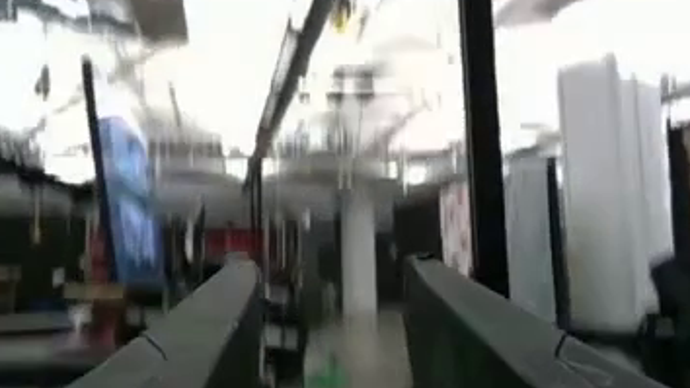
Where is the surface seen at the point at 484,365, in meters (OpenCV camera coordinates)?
(0.016, 0.020, 0.076)

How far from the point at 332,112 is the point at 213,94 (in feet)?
2.812

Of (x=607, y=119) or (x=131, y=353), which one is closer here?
(x=131, y=353)

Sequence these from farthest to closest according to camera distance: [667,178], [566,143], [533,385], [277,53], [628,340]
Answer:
[277,53], [566,143], [667,178], [628,340], [533,385]

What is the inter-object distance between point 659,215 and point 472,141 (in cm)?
283.7

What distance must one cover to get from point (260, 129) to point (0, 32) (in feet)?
5.689

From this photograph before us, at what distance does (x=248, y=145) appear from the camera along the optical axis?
4241 mm

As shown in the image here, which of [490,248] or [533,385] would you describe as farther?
[490,248]

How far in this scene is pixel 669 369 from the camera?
0.866 meters

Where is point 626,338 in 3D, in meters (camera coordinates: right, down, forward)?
(0.376, 0.193, 0.901)

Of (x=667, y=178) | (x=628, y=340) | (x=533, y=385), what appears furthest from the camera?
(x=667, y=178)

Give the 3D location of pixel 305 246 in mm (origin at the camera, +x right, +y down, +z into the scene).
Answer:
(-279, 347, 4233)

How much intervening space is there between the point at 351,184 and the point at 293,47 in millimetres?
1015

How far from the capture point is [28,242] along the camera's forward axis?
4557mm

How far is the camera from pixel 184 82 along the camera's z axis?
4219 mm

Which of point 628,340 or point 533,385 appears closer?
point 533,385

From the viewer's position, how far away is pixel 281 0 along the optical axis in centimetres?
349.0

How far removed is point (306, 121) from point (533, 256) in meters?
1.642

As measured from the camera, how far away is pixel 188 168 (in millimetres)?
4162

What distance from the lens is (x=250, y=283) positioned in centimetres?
9.3

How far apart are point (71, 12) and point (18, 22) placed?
349 millimetres

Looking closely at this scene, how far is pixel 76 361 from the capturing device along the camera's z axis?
1.018 meters

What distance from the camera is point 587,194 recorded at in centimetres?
351.5
